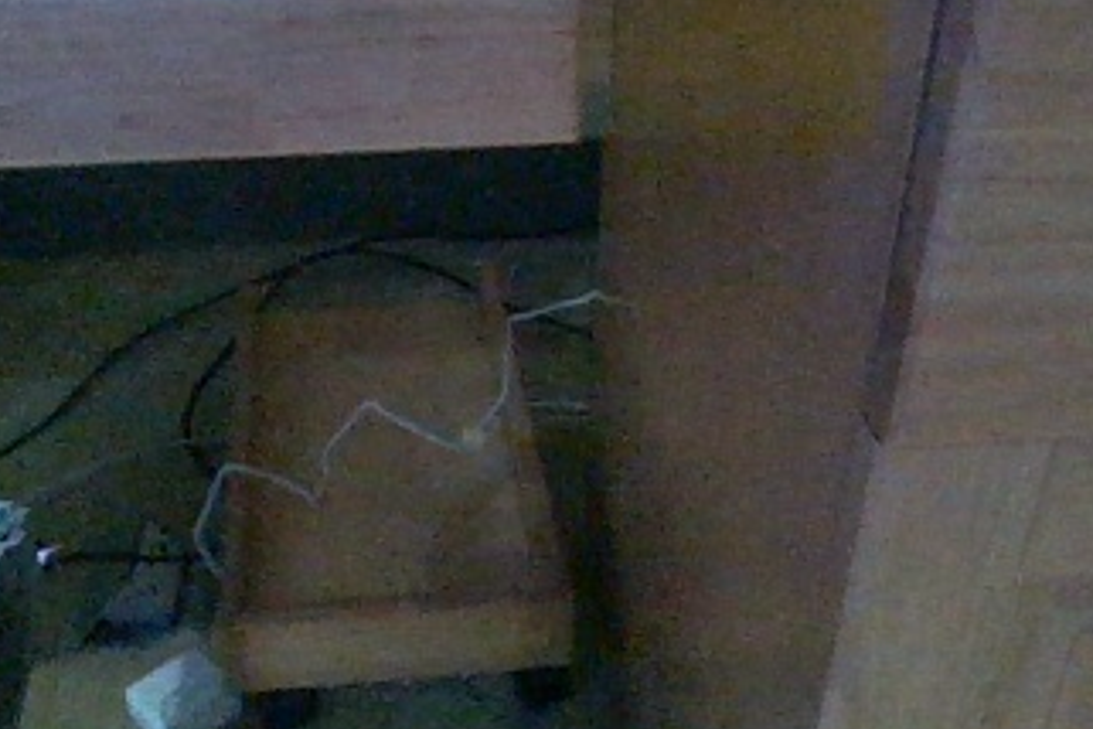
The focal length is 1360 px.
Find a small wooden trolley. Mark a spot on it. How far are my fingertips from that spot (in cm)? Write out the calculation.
Where the fingertips would meet: at (574, 559), depth ≈ 10.0 cm
Small wooden trolley: at (389, 512), depth ≈ 96.4 cm
Forward = object depth - fingertip depth = 96.4 - 10.0 = 86.4 cm
Right of the fingertips ≈ -6.3 cm
Down from the fingertips ≈ 16.0 cm
Straight-line distance = √(forward² + right² + down²) = √(86.4² + (-6.3)² + 16.0²) = 88.1 cm
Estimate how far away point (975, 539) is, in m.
0.449
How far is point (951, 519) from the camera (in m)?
0.444
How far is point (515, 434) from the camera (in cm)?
102.5
